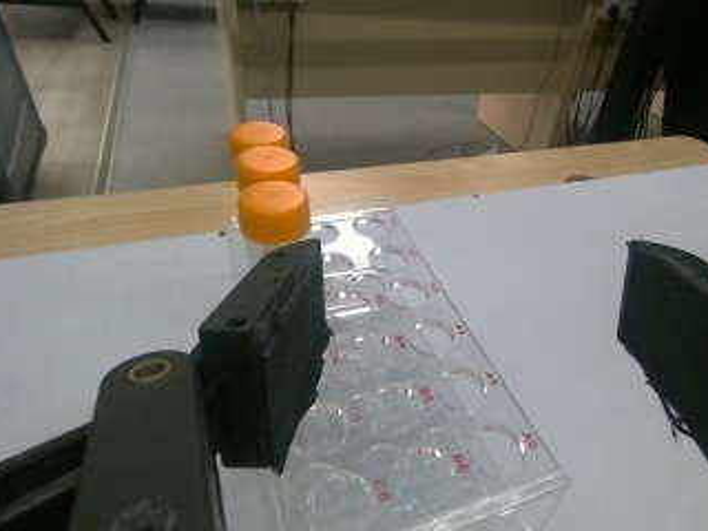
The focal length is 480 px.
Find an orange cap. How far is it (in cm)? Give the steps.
Position in the image: (273, 200)
Edges: (240, 213), (308, 213)
Size in pixels = 308 − 240 = 68 px
Physical size ≈ 2.0 cm
Distance = focal length × physical size / size in pixels = 480 × 2.0 / 68 = 14.1 cm
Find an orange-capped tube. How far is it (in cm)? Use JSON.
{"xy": [251, 133], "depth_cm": 17.5}
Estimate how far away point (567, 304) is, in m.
0.308
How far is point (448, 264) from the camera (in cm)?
32.6
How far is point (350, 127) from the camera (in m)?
2.135
